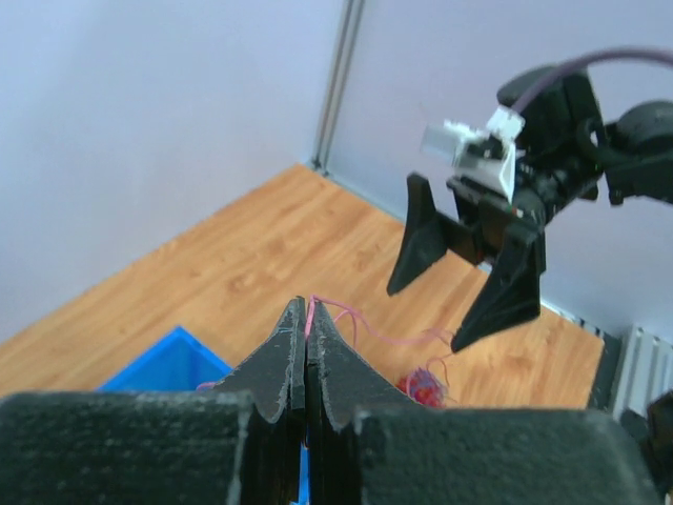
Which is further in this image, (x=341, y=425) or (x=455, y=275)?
(x=455, y=275)

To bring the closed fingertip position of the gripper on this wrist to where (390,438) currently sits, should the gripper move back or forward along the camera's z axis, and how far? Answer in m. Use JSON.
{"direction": "back", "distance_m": 0.116}

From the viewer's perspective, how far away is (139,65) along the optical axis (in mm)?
546

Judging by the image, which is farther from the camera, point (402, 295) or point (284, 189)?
point (284, 189)

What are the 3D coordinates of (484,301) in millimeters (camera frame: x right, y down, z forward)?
(118, 39, 371)

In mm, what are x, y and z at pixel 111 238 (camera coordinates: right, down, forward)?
(-335, -21, 657)

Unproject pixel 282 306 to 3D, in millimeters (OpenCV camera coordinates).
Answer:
(-89, 88, 735)

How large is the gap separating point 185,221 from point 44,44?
15.18 inches

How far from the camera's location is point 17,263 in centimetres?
54.1

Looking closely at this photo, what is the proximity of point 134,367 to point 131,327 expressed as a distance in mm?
177

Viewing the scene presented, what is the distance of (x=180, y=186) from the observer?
2.391 feet

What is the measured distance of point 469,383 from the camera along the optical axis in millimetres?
710

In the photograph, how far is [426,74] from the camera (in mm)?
862

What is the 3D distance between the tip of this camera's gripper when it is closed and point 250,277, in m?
0.630

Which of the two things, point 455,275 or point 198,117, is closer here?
point 198,117

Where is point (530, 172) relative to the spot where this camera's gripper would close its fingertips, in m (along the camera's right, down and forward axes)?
(0.173, -0.087, 0.244)

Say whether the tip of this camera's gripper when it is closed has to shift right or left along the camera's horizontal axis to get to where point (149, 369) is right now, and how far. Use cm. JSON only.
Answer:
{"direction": "left", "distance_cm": 20.5}

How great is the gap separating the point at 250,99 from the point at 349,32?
0.267 m

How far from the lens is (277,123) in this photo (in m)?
0.870

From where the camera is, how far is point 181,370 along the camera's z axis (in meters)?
0.555

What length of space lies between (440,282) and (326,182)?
1.100 feet

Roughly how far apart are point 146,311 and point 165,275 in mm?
77

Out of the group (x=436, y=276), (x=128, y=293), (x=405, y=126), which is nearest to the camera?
(x=128, y=293)

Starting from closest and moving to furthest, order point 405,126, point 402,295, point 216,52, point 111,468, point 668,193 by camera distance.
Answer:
1. point 111,468
2. point 668,193
3. point 216,52
4. point 402,295
5. point 405,126

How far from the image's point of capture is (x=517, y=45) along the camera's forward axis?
2.489ft

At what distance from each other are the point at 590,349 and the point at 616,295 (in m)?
0.134

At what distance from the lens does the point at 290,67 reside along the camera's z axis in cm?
81.5
